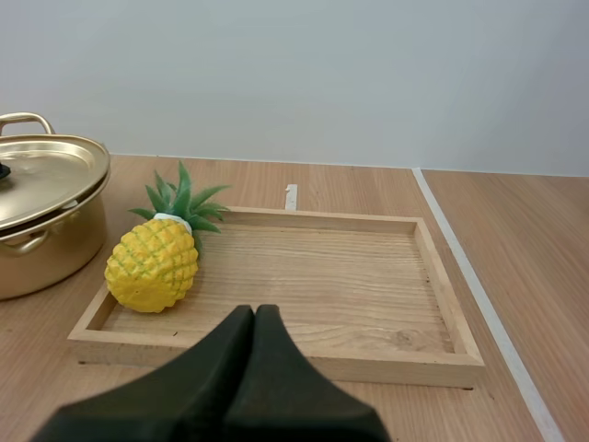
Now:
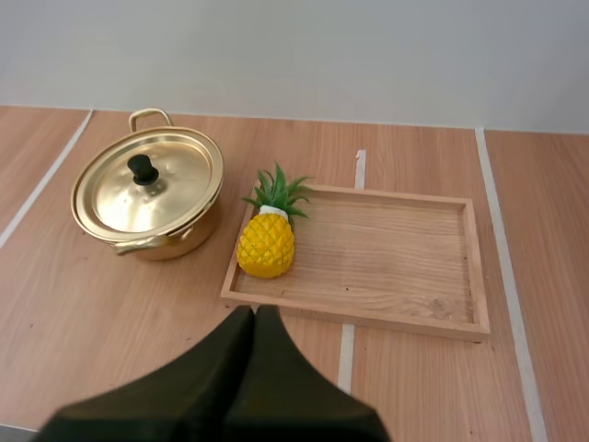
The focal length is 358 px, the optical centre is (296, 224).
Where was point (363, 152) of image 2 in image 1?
[294, 186]
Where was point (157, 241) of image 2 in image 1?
out of view
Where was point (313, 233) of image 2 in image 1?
[228, 260]
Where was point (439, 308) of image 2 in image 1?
[406, 343]
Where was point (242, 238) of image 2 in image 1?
[117, 246]
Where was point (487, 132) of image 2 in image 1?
[424, 171]
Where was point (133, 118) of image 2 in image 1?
[1, 122]
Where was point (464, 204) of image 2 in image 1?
[415, 224]
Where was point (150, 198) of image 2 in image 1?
out of view
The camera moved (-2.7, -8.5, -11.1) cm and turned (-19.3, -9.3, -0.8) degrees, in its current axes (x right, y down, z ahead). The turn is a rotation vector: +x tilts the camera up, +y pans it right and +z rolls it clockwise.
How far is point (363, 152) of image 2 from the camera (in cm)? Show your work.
In image 1: (294, 186)
Lens distortion: small
Without the rotation = (294, 186) rotated by (19.3, 9.3, 0.8) degrees = (357, 53)
Parallax in y = 53 - 152 = -99 px
Pixels from centre = 53 - 224 = -171 px
Depth = (focal length * move down - pixels from centre * move ahead) / parallax = (358 * (-8.5) - (-171) * (-11.1)) / (-99) = (-3043 - 1898.1) / (-99) = -4941.1 / (-99) = 49.9 cm
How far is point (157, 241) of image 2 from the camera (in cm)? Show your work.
In image 1: out of view, so can't triangulate
Depth ≈ 33.1 cm
